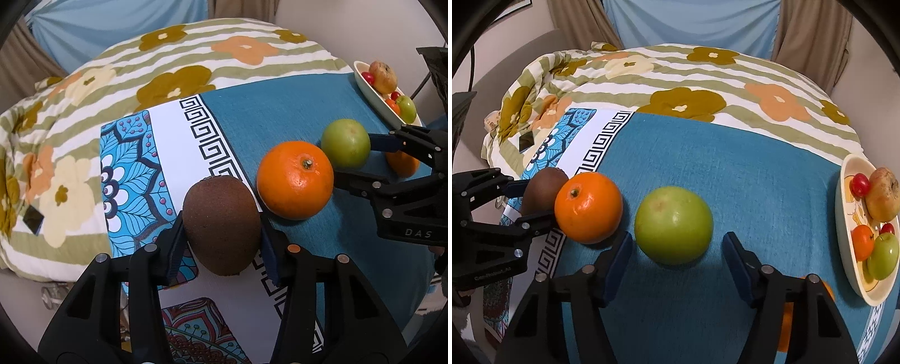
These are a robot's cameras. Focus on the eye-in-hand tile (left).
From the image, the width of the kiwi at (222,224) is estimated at 4.4 centimeters.
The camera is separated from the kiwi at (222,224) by 8.8 centimeters.
